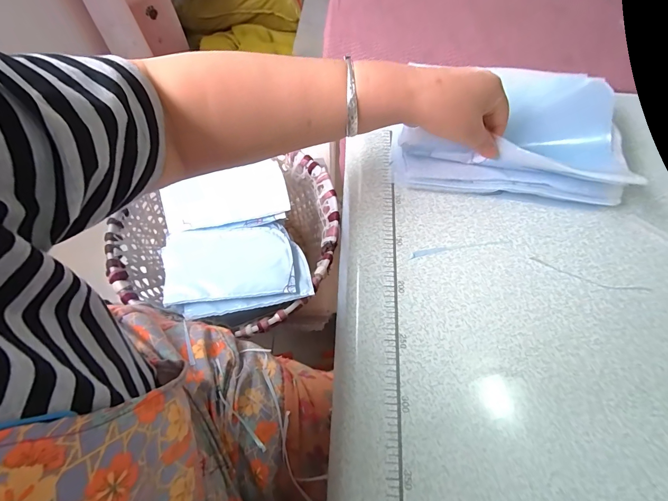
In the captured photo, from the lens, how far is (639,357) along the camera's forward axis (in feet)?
0.929

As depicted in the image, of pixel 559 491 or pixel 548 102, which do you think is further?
pixel 548 102

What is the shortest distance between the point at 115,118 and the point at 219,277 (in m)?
0.358

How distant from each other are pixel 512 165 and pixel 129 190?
0.346 metres

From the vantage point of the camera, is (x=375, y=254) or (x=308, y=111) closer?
(x=308, y=111)

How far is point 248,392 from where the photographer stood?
0.392m

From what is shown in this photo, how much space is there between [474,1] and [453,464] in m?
0.633

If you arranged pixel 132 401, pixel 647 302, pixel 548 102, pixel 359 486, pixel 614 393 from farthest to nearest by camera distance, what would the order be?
pixel 548 102 → pixel 647 302 → pixel 614 393 → pixel 359 486 → pixel 132 401

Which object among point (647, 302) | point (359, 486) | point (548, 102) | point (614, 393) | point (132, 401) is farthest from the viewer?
point (548, 102)

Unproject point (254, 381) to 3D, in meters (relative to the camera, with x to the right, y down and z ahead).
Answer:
(-0.096, 0.159, 0.397)

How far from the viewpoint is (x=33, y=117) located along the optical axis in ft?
0.548

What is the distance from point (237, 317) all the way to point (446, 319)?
36.8 cm

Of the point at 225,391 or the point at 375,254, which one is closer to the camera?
the point at 375,254

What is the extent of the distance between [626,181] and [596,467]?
0.249 metres

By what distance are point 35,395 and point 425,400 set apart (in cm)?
24.7

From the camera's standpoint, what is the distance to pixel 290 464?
1.215 feet

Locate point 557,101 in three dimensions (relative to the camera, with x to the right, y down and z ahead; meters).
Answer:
(0.250, -0.167, 0.367)

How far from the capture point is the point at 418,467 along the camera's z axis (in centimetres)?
24.5

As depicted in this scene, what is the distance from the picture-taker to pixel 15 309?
0.572 feet

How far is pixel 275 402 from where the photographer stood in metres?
0.387

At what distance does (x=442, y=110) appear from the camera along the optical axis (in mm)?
278

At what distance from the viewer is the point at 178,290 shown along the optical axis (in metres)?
0.515

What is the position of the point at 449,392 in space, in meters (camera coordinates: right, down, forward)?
(0.095, 0.116, 0.269)
